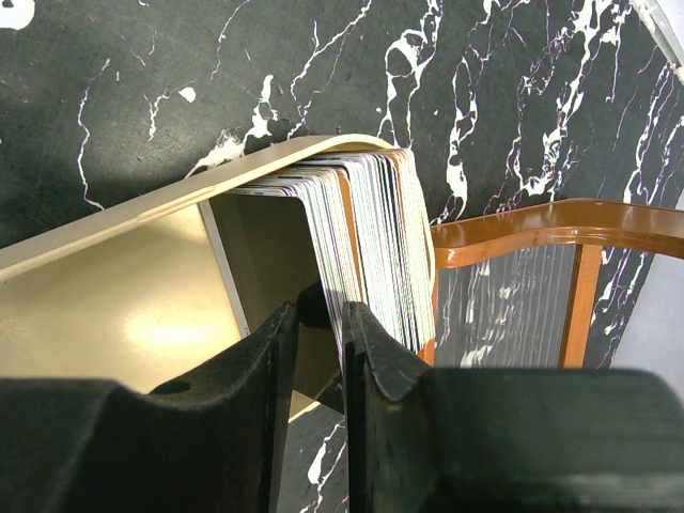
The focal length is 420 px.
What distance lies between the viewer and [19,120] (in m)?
0.136

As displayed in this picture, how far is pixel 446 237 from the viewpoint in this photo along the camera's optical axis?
0.739 feet

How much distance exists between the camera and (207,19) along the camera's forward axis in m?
0.159

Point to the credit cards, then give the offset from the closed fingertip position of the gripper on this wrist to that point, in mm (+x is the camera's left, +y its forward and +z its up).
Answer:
[379, 229], offset (-21, 1, 28)

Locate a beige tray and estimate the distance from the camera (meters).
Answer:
[119, 310], 0.163 meters

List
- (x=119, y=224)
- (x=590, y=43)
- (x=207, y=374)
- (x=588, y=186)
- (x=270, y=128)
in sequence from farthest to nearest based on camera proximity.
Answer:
(x=588, y=186)
(x=590, y=43)
(x=270, y=128)
(x=119, y=224)
(x=207, y=374)

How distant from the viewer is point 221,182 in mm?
132

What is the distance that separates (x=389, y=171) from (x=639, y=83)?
313 millimetres

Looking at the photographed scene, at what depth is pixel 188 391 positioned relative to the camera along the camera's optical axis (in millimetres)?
71

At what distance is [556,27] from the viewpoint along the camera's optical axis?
267mm

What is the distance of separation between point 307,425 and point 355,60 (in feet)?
0.635

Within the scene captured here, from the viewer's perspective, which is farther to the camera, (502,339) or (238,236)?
(502,339)

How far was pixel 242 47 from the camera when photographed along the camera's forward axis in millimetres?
168

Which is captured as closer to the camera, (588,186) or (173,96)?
(173,96)

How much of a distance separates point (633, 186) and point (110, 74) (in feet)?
1.356

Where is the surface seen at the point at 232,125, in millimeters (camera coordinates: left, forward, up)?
(46, 174, 56)

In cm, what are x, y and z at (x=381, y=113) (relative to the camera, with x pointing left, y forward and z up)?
(-1.9, 21.1, 7.4)

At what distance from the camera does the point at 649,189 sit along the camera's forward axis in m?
0.394

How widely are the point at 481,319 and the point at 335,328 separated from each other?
0.184 m
